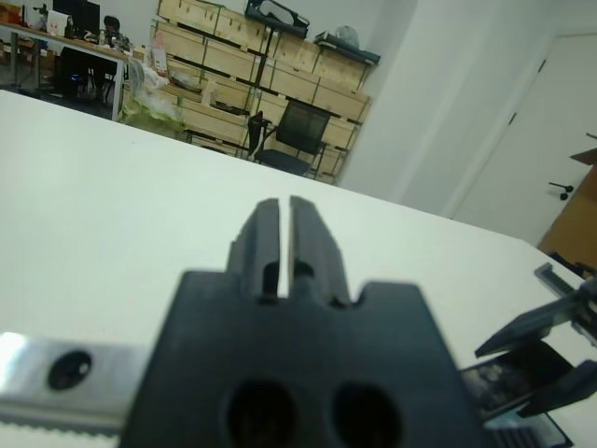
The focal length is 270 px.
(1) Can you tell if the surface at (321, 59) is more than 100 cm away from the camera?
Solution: Yep.
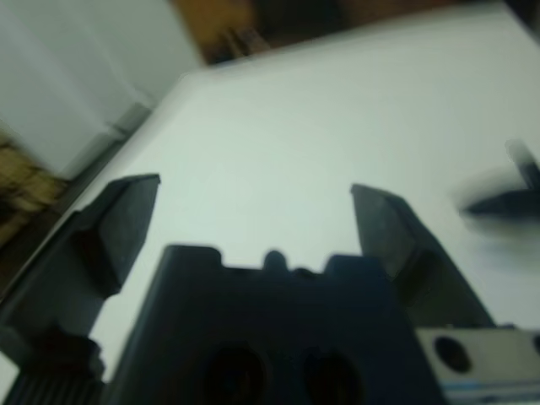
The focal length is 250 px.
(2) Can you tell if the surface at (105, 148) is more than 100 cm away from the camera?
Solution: Yep.
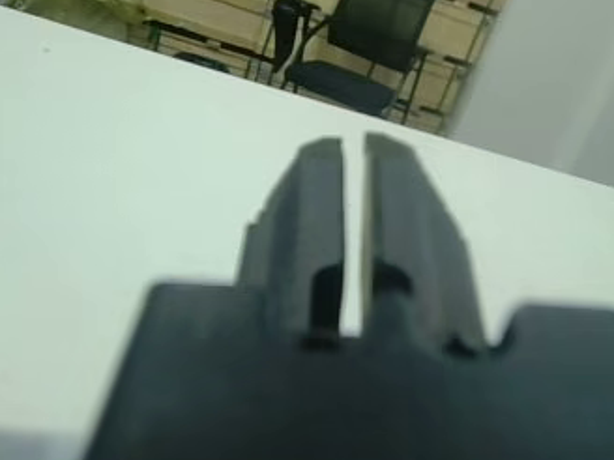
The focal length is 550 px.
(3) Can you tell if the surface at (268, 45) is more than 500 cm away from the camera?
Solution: Nope.
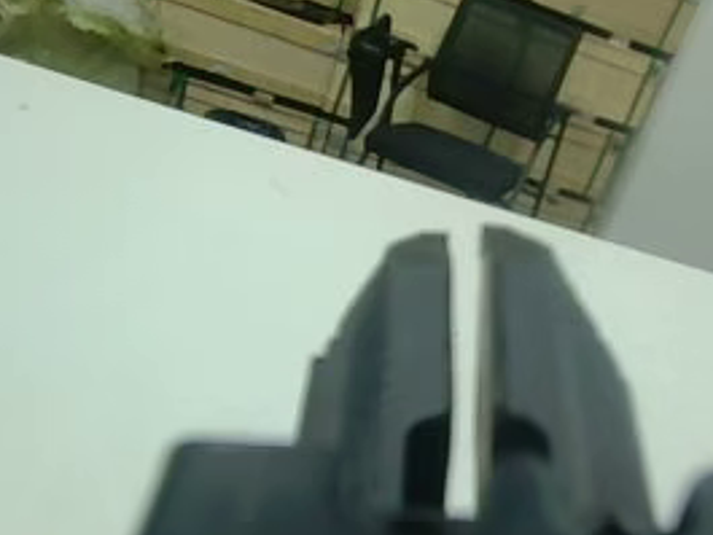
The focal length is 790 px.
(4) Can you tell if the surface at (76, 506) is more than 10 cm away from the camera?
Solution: Yep.
